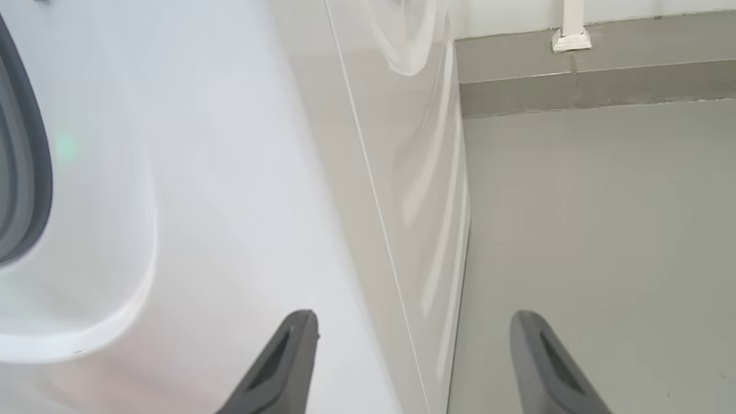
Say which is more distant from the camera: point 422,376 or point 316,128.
point 422,376

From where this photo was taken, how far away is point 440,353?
roughly 17.4 in

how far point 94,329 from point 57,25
roughly 8.2 in

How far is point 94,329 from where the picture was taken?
roughly 13.2 in

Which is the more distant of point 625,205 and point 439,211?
point 625,205

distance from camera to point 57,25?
roughly 8.4 in

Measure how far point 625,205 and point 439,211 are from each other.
roughly 15.2 in

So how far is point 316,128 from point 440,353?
roughly 12.0 in

